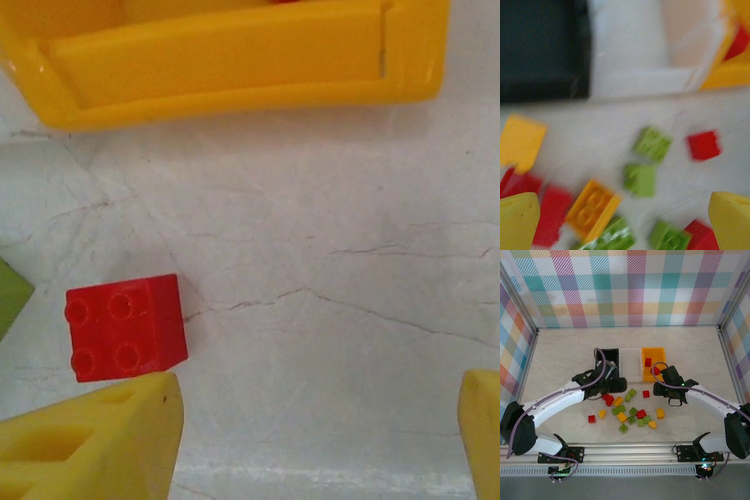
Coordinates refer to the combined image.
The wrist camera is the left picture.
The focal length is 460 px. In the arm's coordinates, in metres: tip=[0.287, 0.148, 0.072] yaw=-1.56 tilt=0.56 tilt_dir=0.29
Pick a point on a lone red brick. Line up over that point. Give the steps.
Lone red brick: pixel (126, 326)
Where the gripper would land: (349, 341)
Offset right in the picture ≈ -0.071 m
Offset up in the picture ≈ 0.007 m
Picture right, in the arm's axes = (cos(yaw), sin(yaw)) = (cos(-1.56), sin(-1.56)) = (0.011, -1.000)
Picture up, in the arm's axes = (-sin(yaw), cos(yaw)) = (1.000, 0.011)
Move = offset right × picture right + offset up × picture up = -0.071 × (0.011, -1.000) + 0.007 × (1.000, 0.011) = (0.006, 0.071) m
New position = tip + move = (0.287, 0.148) + (0.006, 0.071) = (0.293, 0.219) m
Length of the move = √(0.006² + 0.071²) = 0.071 m
Lined up before moving (within 0.02 m)? 0.071 ≥ 0.02, so no
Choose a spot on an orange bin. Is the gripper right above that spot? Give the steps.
Orange bin: pixel (236, 60)
Where the gripper would land: (349, 341)
Offset right in the picture ≈ -0.024 m
Offset up in the picture ≈ 0.080 m
Picture right, in the arm's axes = (cos(yaw), sin(yaw)) = (cos(-1.56), sin(-1.56)) = (0.011, -1.000)
Picture up, in the arm's axes = (-sin(yaw), cos(yaw)) = (1.000, 0.011)
Move = offset right × picture right + offset up × picture up = -0.024 × (0.011, -1.000) + 0.080 × (1.000, 0.011) = (0.080, 0.025) m
New position = tip + move = (0.287, 0.148) + (0.080, 0.025) = (0.367, 0.173) m
Length of the move = √(0.080² + 0.025²) = 0.084 m
Lined up (within 0.02 m)? 0.084 ≥ 0.02, so no
